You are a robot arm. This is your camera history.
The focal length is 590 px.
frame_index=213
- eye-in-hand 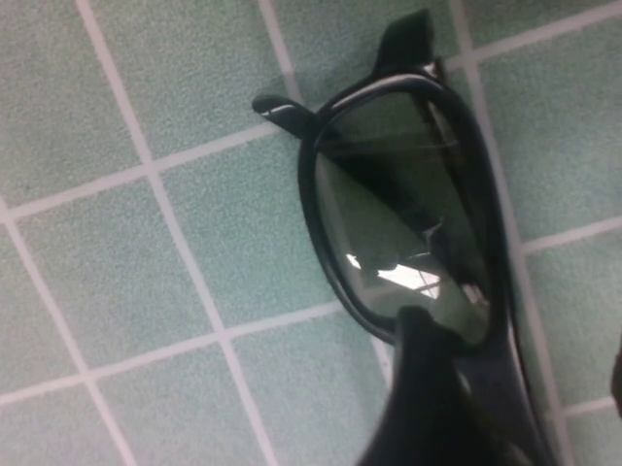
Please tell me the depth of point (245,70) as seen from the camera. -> 145mm
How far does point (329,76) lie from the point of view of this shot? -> 145mm
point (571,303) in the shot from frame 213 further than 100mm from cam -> yes
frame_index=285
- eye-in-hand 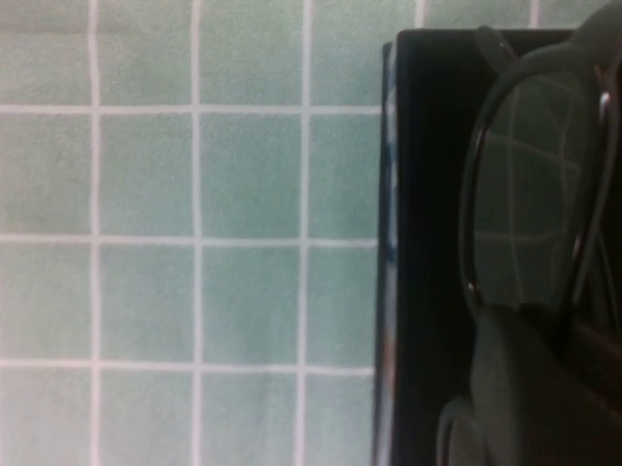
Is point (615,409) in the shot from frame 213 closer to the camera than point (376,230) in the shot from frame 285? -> yes
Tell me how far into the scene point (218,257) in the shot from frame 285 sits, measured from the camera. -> 240mm
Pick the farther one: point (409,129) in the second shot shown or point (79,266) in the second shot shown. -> point (79,266) in the second shot shown
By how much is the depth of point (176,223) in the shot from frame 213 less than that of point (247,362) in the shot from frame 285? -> 86mm
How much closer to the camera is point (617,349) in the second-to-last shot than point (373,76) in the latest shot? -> 60mm
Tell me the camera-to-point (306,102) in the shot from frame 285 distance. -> 229mm
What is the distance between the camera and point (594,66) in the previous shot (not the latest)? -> 143mm
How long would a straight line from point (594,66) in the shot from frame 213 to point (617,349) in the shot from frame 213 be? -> 77mm
